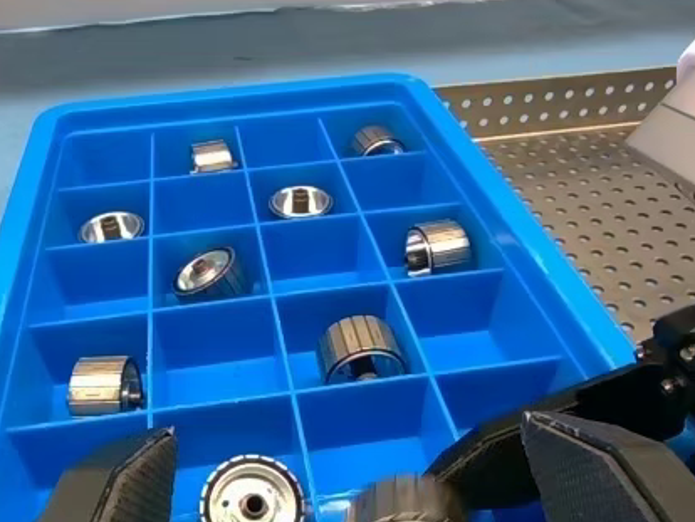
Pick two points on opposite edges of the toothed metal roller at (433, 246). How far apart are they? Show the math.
True size: about 3.0 cm
Edges: (404, 254), (468, 238)
Apparent size = sqrt((468 - 404)^2 + (254 - 238)^2) = 66 px
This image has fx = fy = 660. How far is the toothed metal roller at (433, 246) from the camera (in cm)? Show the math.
Depth = focal length * true size / apparent size = 660 * 3.0 / 66 = 30.0 cm
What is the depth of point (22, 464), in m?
0.233
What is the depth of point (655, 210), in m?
0.389
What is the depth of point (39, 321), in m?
0.279
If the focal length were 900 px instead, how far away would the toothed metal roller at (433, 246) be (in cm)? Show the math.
Depth = focal length * true size / apparent size = 900 * 3.0 / 66 = 40.9 cm
